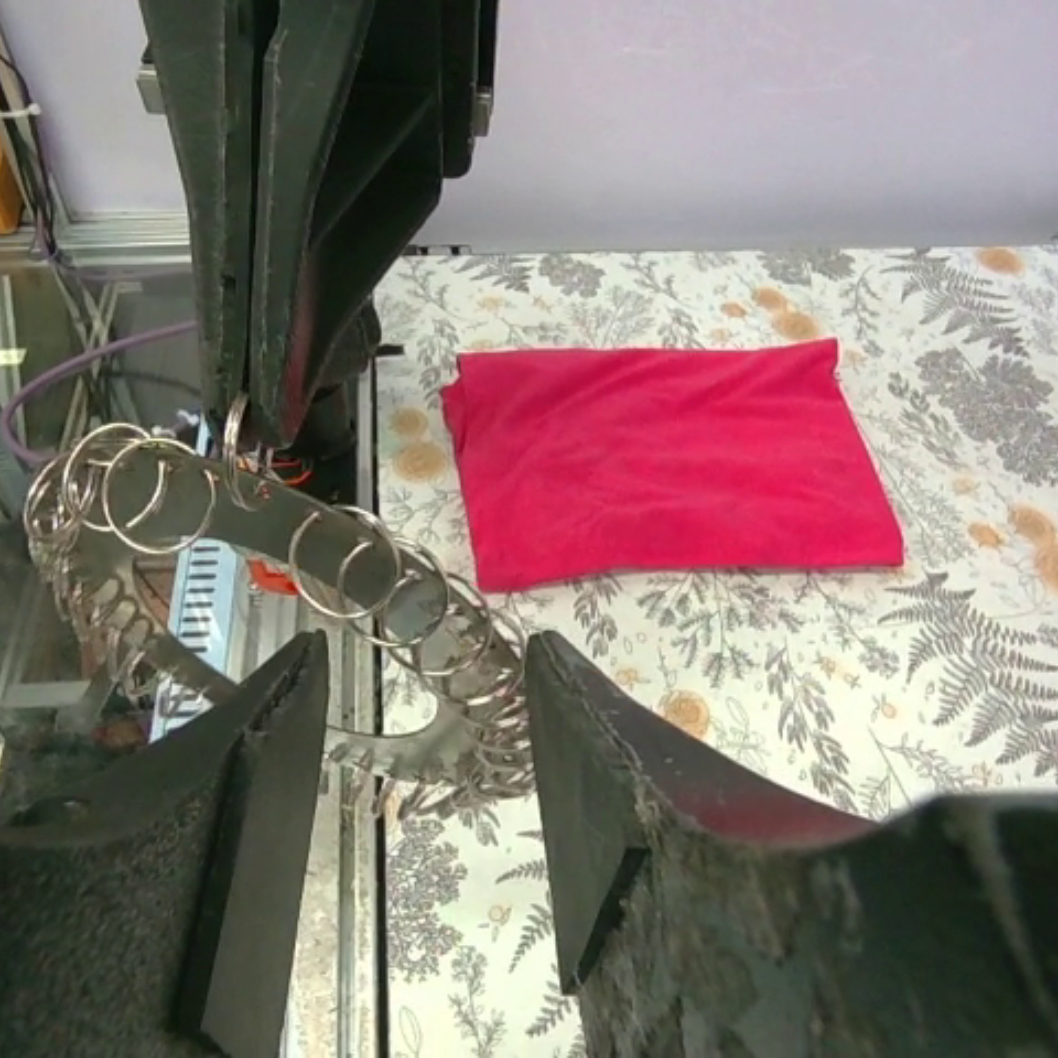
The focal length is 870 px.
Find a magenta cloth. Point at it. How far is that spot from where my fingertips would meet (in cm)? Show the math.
Where the fingertips would meet: at (429, 647), depth ~ 14.9 cm
Magenta cloth: at (609, 461), depth ~ 60.7 cm
Forward = object depth - fingertip depth = 60.7 - 14.9 = 45.8 cm
Right of the fingertips ~ 12.4 cm
Down from the fingertips ~ -7.3 cm
Distance = sqrt(forward**2 + right**2 + down**2) = sqrt(45.8**2 + 12.4**2 + (-7.3)**2) = 48.0 cm
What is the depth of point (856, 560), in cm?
56.5
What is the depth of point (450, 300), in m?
0.744
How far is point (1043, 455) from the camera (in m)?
0.641
